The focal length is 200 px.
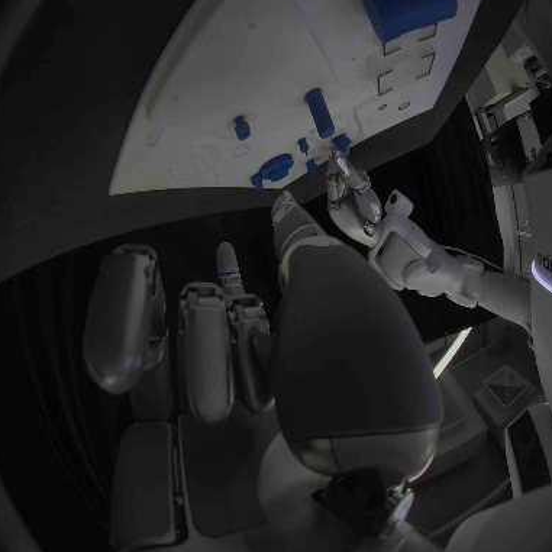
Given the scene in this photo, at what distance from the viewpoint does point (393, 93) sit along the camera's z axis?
187mm

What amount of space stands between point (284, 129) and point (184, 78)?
0.530 feet

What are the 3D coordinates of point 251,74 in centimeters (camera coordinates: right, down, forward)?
(-1.8, -11.5, 10.9)

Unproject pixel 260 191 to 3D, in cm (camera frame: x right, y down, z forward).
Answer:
(-3.8, -16.0, 44.5)

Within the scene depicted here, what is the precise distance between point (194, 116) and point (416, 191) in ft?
4.971

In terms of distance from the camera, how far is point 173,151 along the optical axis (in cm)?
16.7

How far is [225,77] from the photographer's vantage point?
0.103 meters

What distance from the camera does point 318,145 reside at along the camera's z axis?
0.307 metres

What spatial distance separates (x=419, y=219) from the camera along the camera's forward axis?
3.786 feet

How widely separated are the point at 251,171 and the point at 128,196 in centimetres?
19.4

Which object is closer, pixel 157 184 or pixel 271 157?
pixel 157 184

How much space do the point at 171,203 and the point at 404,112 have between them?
1.377 ft

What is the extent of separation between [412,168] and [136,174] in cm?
155.2

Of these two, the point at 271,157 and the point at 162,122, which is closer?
the point at 162,122

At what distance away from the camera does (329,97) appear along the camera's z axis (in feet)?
0.540

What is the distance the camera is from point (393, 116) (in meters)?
0.258

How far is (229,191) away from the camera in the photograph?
359 millimetres

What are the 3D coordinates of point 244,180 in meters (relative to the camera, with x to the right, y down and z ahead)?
(-0.057, -0.137, 0.328)

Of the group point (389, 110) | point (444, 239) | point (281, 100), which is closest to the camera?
point (281, 100)

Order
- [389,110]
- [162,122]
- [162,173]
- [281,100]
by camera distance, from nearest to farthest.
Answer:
[162,122]
[281,100]
[162,173]
[389,110]

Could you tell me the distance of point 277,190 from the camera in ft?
1.618

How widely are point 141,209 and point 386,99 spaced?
1.214 ft

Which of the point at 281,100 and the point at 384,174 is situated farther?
the point at 384,174
